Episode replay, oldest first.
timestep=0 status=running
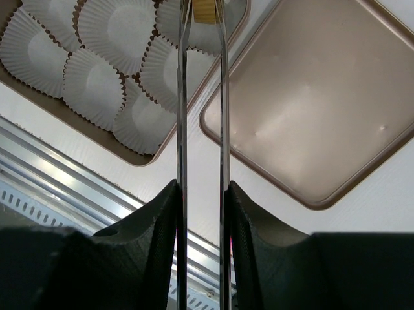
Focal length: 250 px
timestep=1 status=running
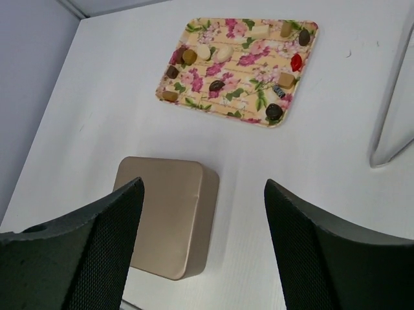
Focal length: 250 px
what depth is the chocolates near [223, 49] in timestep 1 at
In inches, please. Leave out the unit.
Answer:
20.2
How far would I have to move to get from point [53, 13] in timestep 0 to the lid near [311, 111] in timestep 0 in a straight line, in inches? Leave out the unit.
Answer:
10.8
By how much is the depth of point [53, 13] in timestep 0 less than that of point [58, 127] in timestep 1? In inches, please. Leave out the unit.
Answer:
18.0
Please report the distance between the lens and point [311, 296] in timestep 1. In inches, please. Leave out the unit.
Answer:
3.4
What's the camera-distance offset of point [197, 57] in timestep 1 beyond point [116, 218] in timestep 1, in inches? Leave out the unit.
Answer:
17.4
